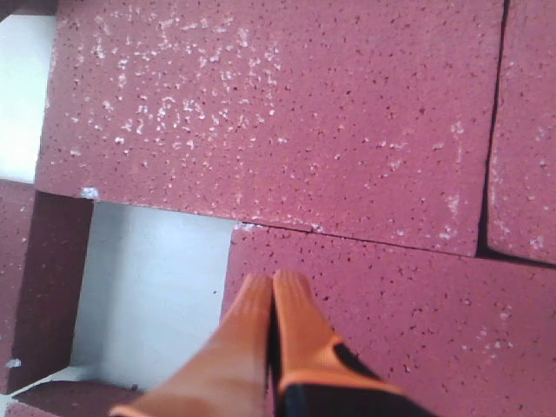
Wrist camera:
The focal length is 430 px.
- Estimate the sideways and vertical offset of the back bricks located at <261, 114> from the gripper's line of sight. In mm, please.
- 5 millimetres to the left, 34 millimetres up
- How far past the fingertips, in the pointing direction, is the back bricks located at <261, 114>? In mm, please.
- 111 millimetres
